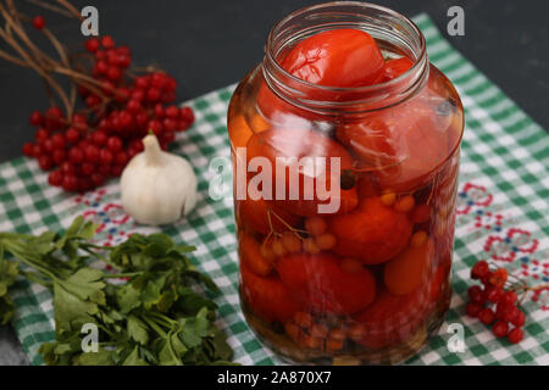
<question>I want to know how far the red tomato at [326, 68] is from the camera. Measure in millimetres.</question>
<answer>around 602 millimetres</answer>
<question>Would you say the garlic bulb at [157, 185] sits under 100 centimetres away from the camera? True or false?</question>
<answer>true</answer>
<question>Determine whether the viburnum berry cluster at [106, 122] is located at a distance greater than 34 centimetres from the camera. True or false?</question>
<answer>true</answer>
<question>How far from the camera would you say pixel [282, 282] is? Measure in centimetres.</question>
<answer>around 65.2 centimetres</answer>
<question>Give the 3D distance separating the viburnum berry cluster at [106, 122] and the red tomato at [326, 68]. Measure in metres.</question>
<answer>around 0.238 metres</answer>
